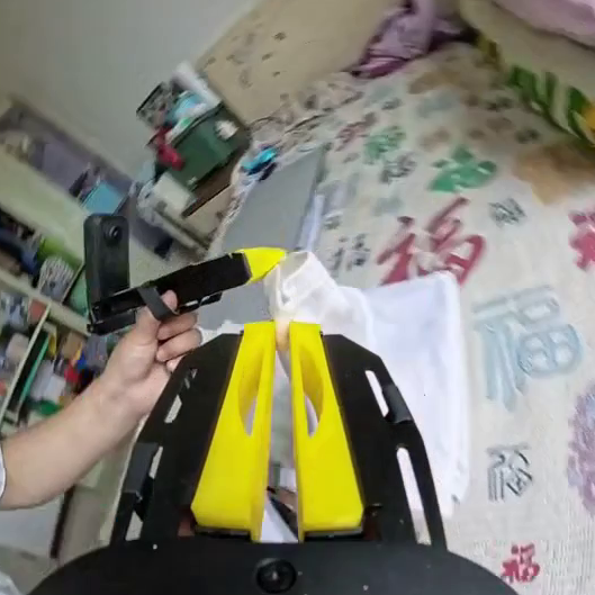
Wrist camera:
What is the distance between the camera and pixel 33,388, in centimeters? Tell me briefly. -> Pixel 33,388 has a depth from the camera of 183.0 cm.
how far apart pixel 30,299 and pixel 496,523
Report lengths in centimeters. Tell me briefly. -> The segment joining pixel 30,299 and pixel 496,523 has a length of 267.8 cm.
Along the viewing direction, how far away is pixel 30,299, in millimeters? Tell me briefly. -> The depth of pixel 30,299 is 1808 mm.
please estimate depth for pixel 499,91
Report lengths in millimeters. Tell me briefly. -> The distance between the lens and pixel 499,91 is 596 mm.
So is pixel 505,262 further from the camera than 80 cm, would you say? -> No.
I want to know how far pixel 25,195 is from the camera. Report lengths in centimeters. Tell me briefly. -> The range from the camera to pixel 25,195 is 174.5 cm.
